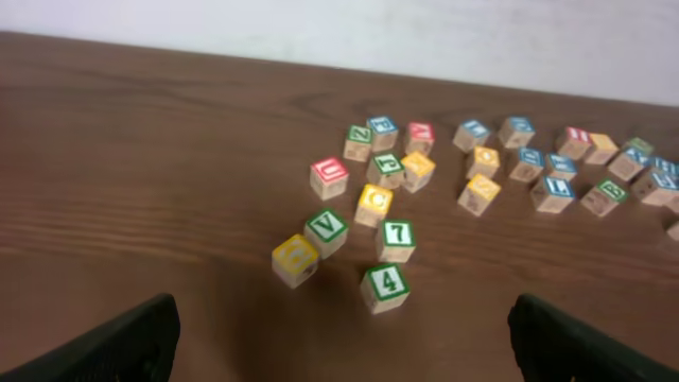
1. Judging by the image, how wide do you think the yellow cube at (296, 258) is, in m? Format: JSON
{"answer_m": 0.041}
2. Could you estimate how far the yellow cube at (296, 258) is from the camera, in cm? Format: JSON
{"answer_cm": 29.9}
